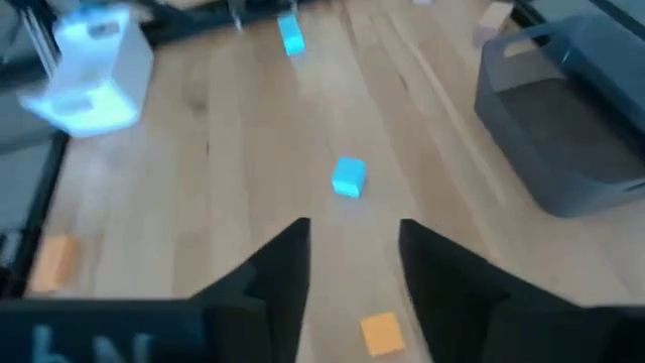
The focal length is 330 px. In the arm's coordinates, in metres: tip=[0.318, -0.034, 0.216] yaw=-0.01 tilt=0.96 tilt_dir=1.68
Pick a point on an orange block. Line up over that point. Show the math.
Orange block: at (381, 332)
Where the gripper would land: (373, 335)
Gap right in the picture ≈ 0.008 m
Gap up in the picture ≈ 0.003 m
Picture right, in the arm's axes = (cos(yaw), sin(yaw)) = (cos(-0.01), sin(-0.01)) = (1.000, -0.010)
Picture up, in the arm's axes = (-sin(yaw), cos(yaw)) = (0.010, 1.000)
Move = gap right * picture right + gap up * picture up = 0.008 * (1.000, -0.010) + 0.003 * (0.010, 1.000) = (0.008, 0.003) m
Target = tip + move = (0.318, -0.034) + (0.008, 0.003) = (0.326, -0.031) m
Length of the move = sqrt(0.008^2 + 0.003^2) = 0.009 m
Lined up already (within 0.02 m)? 0.009 < 0.02, so yes
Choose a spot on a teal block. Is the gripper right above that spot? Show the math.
Teal block: at (348, 177)
Where the gripper would land: (373, 335)
Gap right in the picture ≈ -0.015 m
Gap up in the picture ≈ 0.159 m
Picture right, in the arm's axes = (cos(yaw), sin(yaw)) = (cos(-0.01), sin(-0.01)) = (1.000, -0.010)
Picture up, in the arm's axes = (-sin(yaw), cos(yaw)) = (0.010, 1.000)
Move = gap right * picture right + gap up * picture up = -0.015 * (1.000, -0.010) + 0.159 * (0.010, 1.000) = (-0.013, 0.159) m
Target = tip + move = (0.318, -0.034) + (-0.013, 0.159) = (0.305, 0.125) m
Length of the move = sqrt((-0.013)^2 + 0.159^2) = 0.160 m
Lined up (within 0.02 m)? 0.160 >= 0.02, so no
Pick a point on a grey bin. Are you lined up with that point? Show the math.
Grey bin: at (560, 101)
Where the gripper would land: (373, 335)
Gap right in the picture ≈ 0.252 m
Gap up in the picture ≈ 0.263 m
Picture right, in the arm's axes = (cos(yaw), sin(yaw)) = (cos(-0.01), sin(-0.01)) = (1.000, -0.010)
Picture up, in the arm's axes = (-sin(yaw), cos(yaw)) = (0.010, 1.000)
Move = gap right * picture right + gap up * picture up = 0.252 * (1.000, -0.010) + 0.263 * (0.010, 1.000) = (0.255, 0.260) m
Target = tip + move = (0.318, -0.034) + (0.255, 0.260) = (0.573, 0.226) m
Length of the move = sqrt(0.255^2 + 0.260^2) = 0.364 m
Lined up (within 0.02 m)? 0.364 >= 0.02, so no
